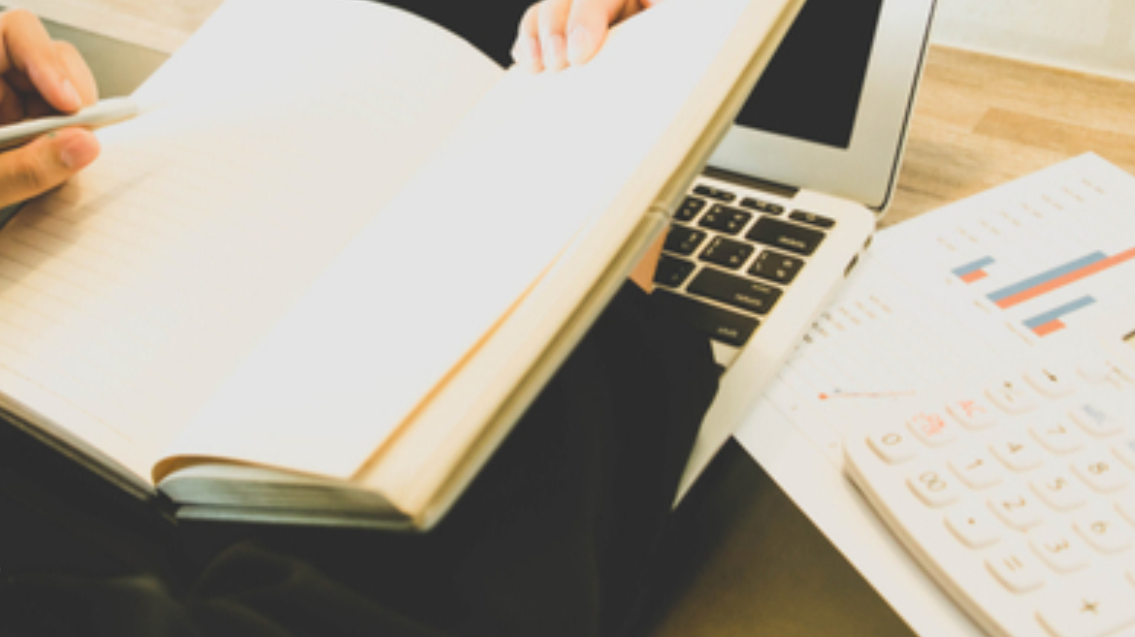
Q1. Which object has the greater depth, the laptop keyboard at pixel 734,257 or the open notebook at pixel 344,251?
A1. laptop keyboard

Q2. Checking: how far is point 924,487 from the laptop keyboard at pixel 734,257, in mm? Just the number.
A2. 143

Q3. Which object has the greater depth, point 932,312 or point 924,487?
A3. point 932,312

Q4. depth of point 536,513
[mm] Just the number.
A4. 373

